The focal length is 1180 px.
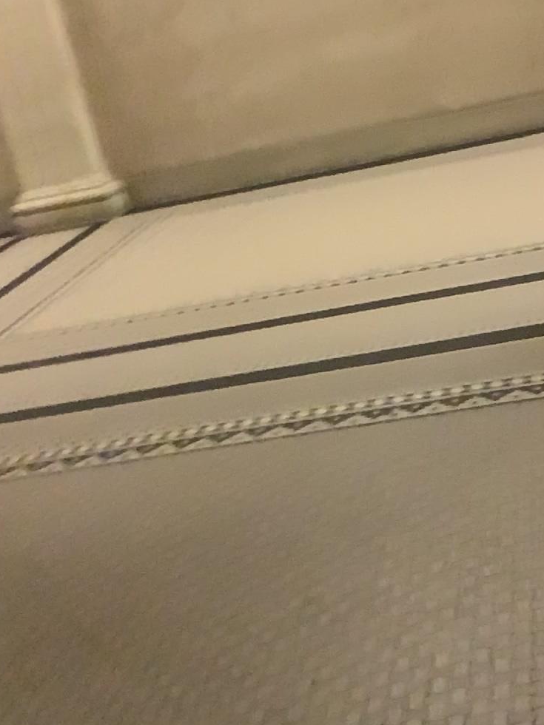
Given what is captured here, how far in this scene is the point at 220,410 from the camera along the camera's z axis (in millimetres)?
4001

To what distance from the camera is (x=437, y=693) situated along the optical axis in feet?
7.30

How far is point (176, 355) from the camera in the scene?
4672 millimetres

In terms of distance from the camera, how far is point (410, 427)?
11.3 ft

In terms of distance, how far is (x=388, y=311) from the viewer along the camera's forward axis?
4556mm

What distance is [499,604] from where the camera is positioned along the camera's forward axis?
245cm

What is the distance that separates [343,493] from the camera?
10.3 feet

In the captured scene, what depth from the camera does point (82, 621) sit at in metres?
2.85
